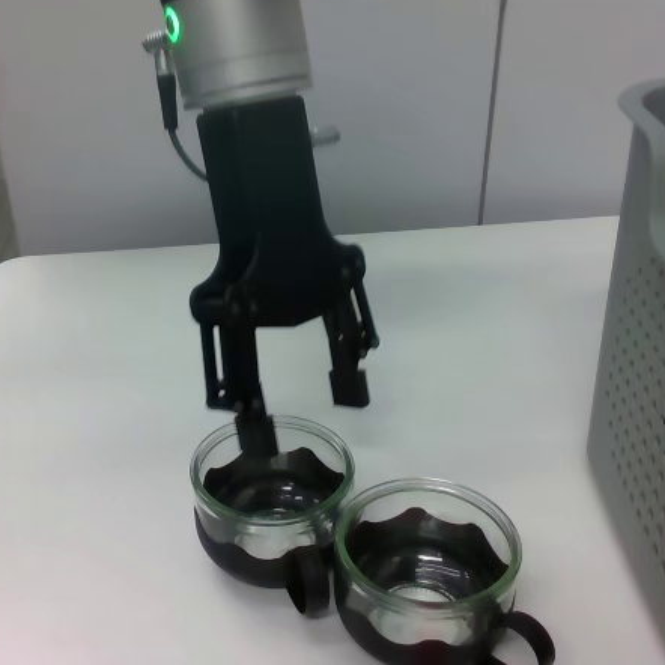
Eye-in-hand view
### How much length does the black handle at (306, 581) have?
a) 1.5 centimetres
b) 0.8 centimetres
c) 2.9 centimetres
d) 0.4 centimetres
c

